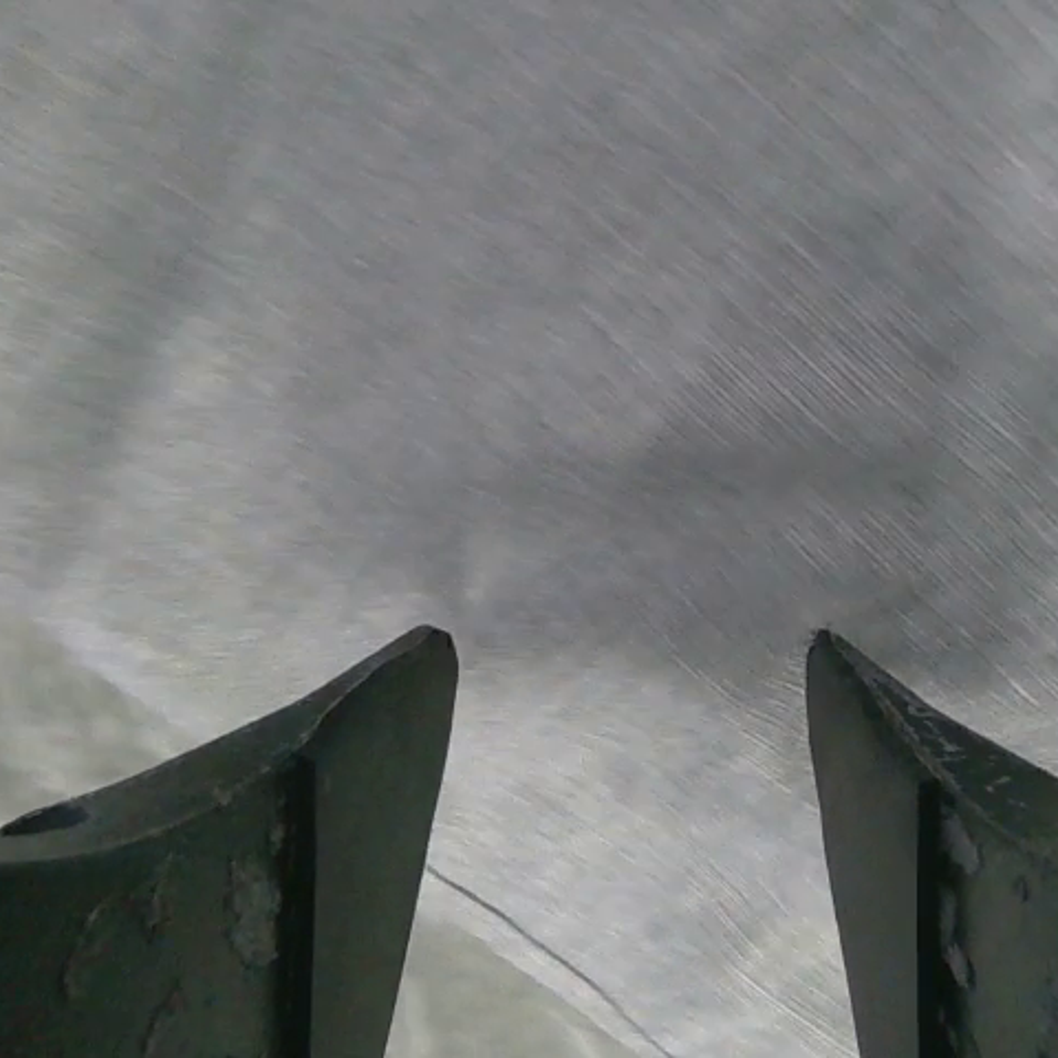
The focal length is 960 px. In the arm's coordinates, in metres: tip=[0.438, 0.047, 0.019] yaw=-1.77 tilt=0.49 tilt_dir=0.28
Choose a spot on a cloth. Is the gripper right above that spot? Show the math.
Cloth: at (631, 336)
Where the gripper would land: (640, 620)
Gap right in the picture ≈ 0.000 m
Gap up in the picture ≈ 0.048 m
Picture right, in the arm's axes = (cos(yaw), sin(yaw)) = (cos(-1.77), sin(-1.77)) = (-0.198, -0.980)
Picture up, in the arm's axes = (-sin(yaw), cos(yaw)) = (0.980, -0.198)
Move = gap right × picture right + gap up × picture up = 0.000 × (-0.198, -0.980) + 0.048 × (0.980, -0.198) = (0.047, -0.010) m
Goal = tip + move = (0.438, 0.047) + (0.047, -0.010) = (0.485, 0.037) m
Length of the move = √(0.047² + (-0.010)²) = 0.048 m
Lined up (within 0.02 m)? 0.048 ≥ 0.02, so no
